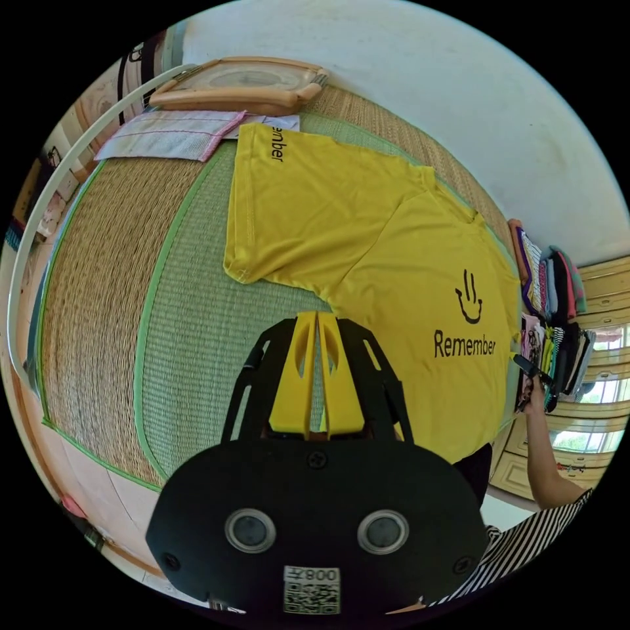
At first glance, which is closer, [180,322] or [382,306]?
[180,322]

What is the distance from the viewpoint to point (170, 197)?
0.779 ft

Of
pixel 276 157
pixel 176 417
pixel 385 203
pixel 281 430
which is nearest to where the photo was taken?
pixel 281 430

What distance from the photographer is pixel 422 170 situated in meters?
0.411

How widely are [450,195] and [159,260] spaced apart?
861mm

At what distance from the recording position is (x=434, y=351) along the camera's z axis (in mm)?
375

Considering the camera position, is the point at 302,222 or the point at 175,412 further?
the point at 302,222

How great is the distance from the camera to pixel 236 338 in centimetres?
26.5

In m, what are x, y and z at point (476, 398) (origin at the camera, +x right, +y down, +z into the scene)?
(0.534, 0.257, 0.450)

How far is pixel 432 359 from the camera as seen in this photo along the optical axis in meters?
0.371

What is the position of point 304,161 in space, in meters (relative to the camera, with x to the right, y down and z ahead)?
(-0.027, -0.347, 0.313)

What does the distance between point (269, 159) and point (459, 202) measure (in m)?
0.685

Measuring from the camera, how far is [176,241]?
0.789 ft

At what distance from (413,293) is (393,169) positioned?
35.8 centimetres

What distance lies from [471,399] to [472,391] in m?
0.029

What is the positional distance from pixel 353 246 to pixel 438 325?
27.7cm

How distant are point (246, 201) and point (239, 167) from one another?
96 millimetres

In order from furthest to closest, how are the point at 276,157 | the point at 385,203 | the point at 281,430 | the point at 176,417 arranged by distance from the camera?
the point at 385,203, the point at 276,157, the point at 176,417, the point at 281,430

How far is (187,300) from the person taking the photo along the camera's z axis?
243mm

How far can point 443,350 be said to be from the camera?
15.42 inches

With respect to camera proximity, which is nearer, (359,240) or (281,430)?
(281,430)

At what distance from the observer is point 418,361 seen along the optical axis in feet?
1.164

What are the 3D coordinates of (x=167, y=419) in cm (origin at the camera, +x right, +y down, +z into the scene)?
(-23.8, 15.6, 21.2)
